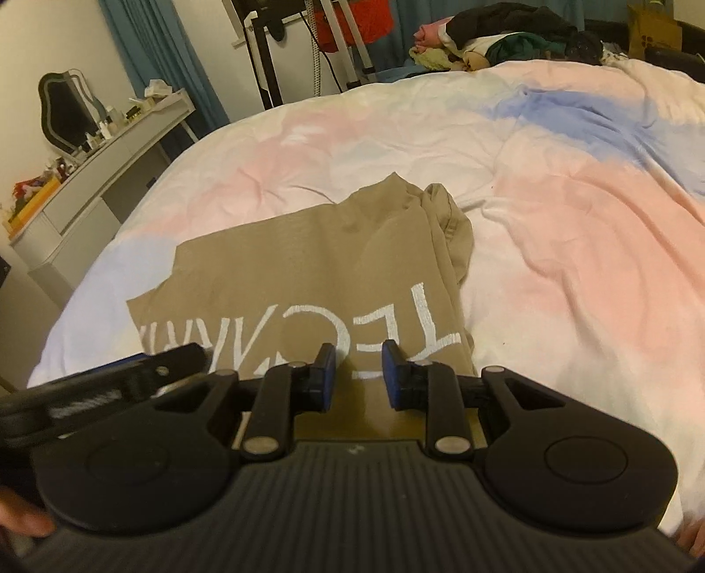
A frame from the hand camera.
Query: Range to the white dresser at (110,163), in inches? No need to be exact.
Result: 40
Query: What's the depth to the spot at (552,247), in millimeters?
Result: 196
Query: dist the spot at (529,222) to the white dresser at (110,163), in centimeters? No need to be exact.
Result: 147
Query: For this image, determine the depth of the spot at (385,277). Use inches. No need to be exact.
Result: 7
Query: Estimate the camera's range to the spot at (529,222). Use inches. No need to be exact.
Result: 8
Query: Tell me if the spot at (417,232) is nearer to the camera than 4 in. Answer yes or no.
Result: No
